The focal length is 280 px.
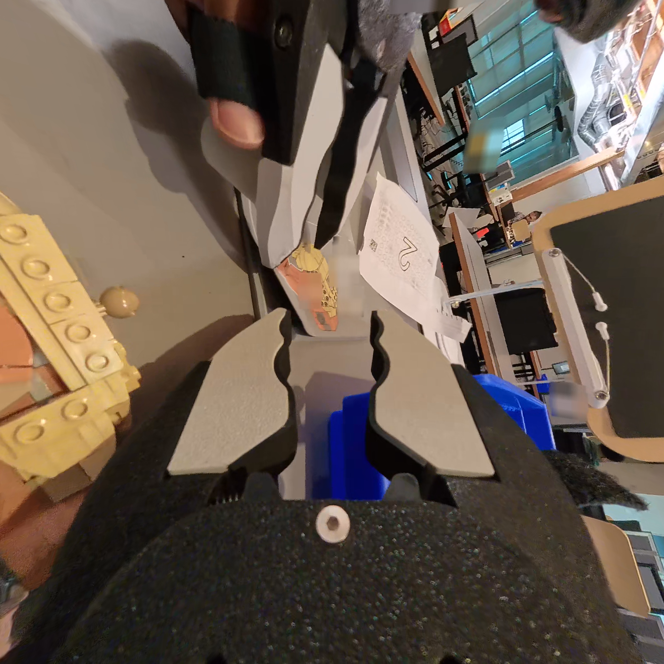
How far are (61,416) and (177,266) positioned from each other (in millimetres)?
86

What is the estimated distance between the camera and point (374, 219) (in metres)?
0.306

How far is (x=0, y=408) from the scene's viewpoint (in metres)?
0.054

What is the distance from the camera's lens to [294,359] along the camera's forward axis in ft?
0.590

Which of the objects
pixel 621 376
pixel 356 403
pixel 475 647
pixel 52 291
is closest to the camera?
pixel 475 647

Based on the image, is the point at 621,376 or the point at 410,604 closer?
the point at 410,604

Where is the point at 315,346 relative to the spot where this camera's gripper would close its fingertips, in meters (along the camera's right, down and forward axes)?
(-0.012, 0.020, 0.055)

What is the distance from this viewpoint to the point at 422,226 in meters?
0.367

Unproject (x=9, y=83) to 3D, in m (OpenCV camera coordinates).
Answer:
(-0.116, -0.090, 0.101)

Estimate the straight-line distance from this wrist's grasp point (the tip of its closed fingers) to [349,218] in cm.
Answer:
18.0

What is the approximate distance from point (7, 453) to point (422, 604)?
8.5 centimetres

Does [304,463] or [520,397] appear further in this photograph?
[520,397]

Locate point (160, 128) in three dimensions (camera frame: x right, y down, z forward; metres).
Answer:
(-0.088, -0.105, 0.143)

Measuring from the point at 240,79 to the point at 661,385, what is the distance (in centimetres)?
49.5

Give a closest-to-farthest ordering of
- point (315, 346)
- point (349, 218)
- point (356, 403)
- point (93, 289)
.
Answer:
point (93, 289) → point (356, 403) → point (315, 346) → point (349, 218)

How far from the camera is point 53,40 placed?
114mm

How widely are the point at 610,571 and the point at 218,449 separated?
1995 millimetres

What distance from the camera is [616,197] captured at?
0.379 m

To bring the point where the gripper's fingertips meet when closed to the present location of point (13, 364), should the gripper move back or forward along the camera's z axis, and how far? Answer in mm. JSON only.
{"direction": "back", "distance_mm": 89}

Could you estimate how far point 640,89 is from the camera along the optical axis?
4.303 m

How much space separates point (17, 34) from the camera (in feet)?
0.346

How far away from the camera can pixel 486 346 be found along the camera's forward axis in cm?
143.4

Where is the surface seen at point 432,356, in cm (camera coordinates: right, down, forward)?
(3.5, 0.9, 9.7)

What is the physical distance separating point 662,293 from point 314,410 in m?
0.451

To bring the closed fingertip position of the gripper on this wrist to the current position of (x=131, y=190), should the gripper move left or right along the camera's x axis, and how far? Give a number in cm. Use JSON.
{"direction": "left", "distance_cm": 9.0}

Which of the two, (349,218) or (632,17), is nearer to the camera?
(349,218)

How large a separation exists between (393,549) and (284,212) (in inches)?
5.00
